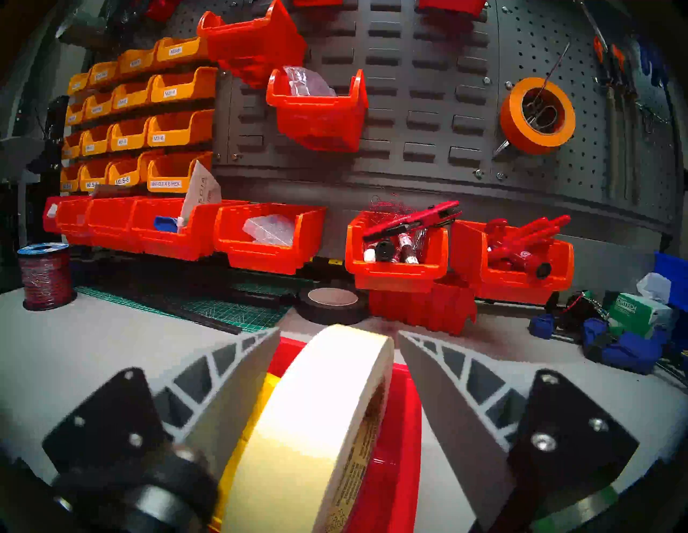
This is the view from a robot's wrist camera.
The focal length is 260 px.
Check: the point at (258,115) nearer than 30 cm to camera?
no
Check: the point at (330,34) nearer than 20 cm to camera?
no
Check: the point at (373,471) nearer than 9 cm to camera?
no
